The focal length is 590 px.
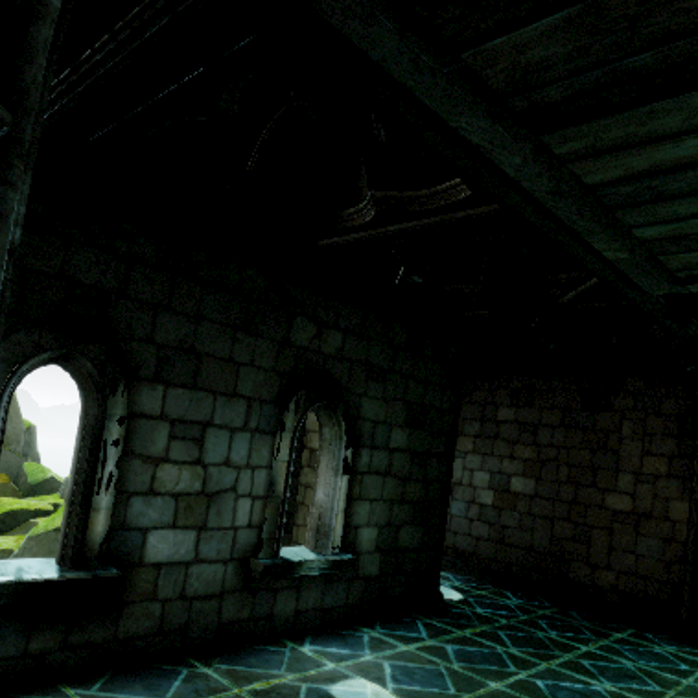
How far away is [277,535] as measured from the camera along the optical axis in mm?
6747

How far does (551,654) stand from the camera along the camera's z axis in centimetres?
730

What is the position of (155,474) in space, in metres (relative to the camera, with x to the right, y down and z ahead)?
(-1.89, 1.26, 5.72)

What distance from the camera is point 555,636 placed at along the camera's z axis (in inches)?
321

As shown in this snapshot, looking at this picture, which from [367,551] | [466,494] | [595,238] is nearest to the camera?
[595,238]

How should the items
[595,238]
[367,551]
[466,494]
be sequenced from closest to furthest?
[595,238] → [367,551] → [466,494]

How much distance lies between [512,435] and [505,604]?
11.7ft

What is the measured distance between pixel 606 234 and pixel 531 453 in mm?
7320

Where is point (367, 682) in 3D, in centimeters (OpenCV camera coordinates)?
(18, 341, 571)

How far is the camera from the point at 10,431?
2467 cm

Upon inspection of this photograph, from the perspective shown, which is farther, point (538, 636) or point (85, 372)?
point (538, 636)

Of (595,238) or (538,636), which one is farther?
(538,636)

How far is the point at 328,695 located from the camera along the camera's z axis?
209 inches

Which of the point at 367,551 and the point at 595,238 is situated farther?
the point at 367,551

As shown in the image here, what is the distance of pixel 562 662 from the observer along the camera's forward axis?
7.06m

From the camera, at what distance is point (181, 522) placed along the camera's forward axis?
5910mm

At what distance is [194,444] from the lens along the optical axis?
6042 mm

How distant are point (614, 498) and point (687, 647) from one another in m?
2.65

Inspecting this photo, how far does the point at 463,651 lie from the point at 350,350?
404cm

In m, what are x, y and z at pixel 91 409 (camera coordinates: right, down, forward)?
(-2.35, 0.59, 5.40)

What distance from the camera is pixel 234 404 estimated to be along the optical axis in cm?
641

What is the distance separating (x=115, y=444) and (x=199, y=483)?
1005 mm

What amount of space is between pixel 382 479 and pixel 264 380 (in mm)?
2471
